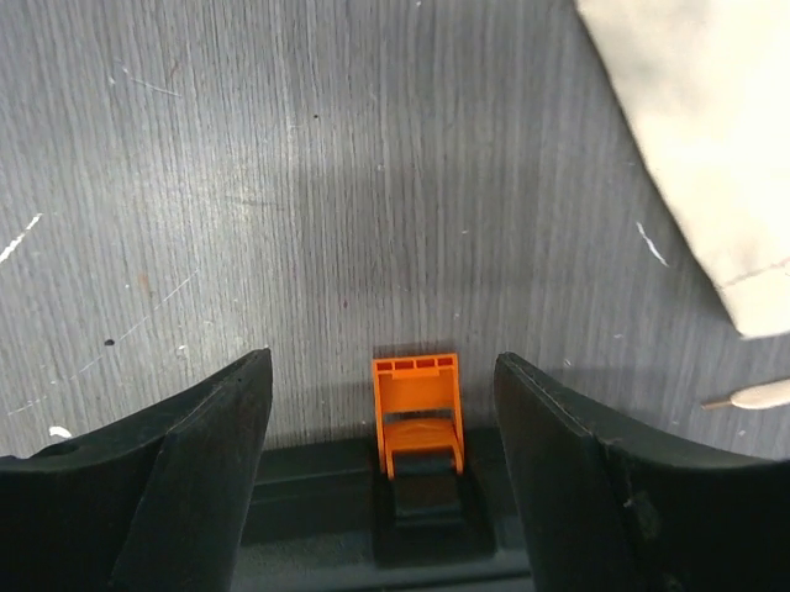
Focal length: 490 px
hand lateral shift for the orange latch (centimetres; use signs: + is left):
-1.5
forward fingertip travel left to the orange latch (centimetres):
2.5
